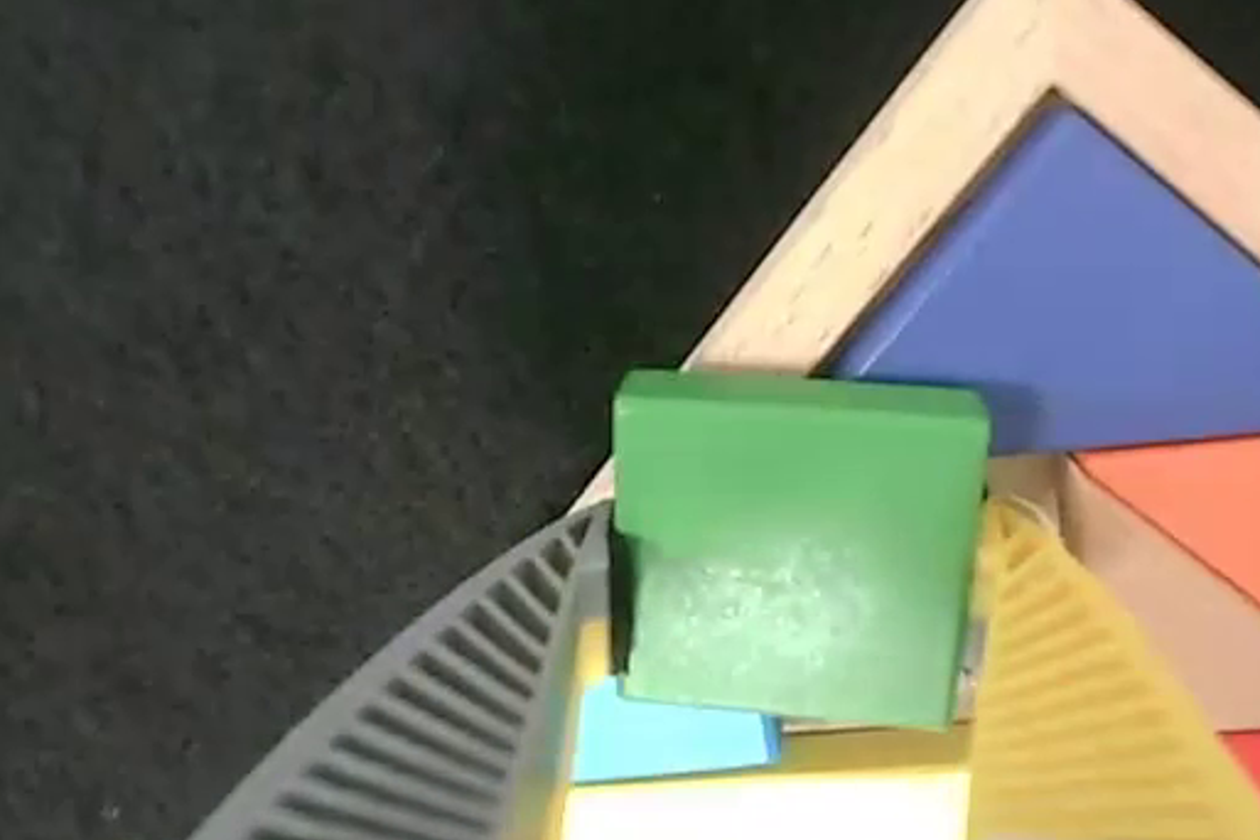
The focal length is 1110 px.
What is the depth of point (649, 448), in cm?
11.2
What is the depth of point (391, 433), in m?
0.12
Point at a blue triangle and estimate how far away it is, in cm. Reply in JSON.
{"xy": [1077, 295], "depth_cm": 10.9}
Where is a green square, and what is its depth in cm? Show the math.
Pixel: (799, 514)
Edge pixels: (622, 533), (972, 561)
Span in pixels = √((972 − 622)² + (561 − 533)²) = 351 px
Real span ≈ 3.6 cm
Depth = focal length × real span ÷ span in pixels = 1110 × 3.6 ÷ 351 = 11.4 cm
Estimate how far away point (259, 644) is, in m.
0.13
